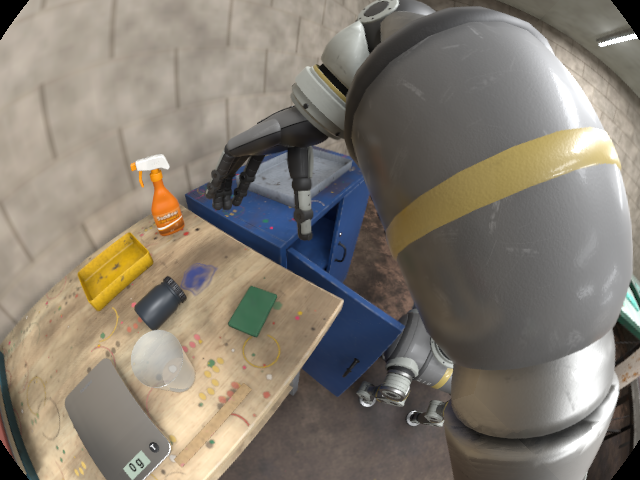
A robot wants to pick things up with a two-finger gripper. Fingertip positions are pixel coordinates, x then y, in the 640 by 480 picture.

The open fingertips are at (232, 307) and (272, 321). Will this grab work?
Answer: Yes

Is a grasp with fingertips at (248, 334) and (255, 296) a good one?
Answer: No

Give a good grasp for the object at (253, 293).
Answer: [[234, 304], [273, 319]]

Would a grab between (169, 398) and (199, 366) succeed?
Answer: Yes

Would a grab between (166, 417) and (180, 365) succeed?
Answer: No

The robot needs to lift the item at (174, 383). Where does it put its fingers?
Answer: [[168, 399], [198, 357]]

